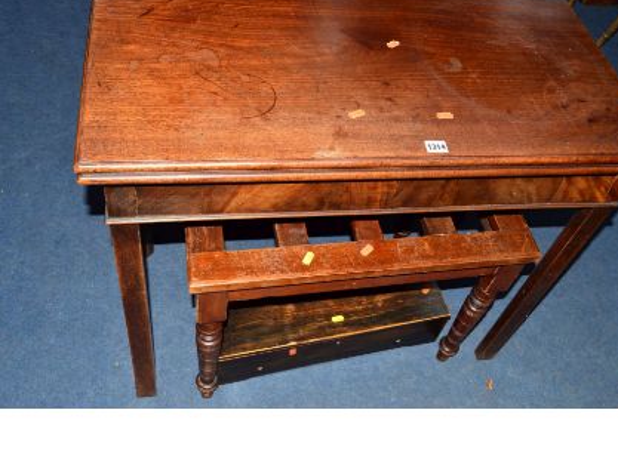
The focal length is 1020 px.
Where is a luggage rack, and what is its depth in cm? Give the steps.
Position in the image: (351, 271)
Edge pixels: (188, 286), (538, 250)
Span in pixels = sqrt((538 - 188)^2 + (286 - 250)^2) = 352 px
Actual span ≈ 57.5 cm
Distance from the camera = focal length * actual span / span in pixels = 1020 * 57.5 / 352 = 166.6 cm
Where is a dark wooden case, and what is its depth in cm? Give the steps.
Position in the image: (328, 329)
Edge pixels: (221, 350), (446, 308)
Span in pixels = sqrt((446 - 221)^2 + (350 - 308)^2) = 229 px
Actual span ≈ 43.3 cm
Distance from the camera = focal length * actual span / span in pixels = 1020 * 43.3 / 229 = 192.9 cm
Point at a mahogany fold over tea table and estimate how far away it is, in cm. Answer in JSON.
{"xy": [346, 138], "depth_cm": 152.2}
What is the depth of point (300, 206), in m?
1.563
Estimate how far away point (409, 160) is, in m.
1.517
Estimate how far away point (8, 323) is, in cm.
198.1
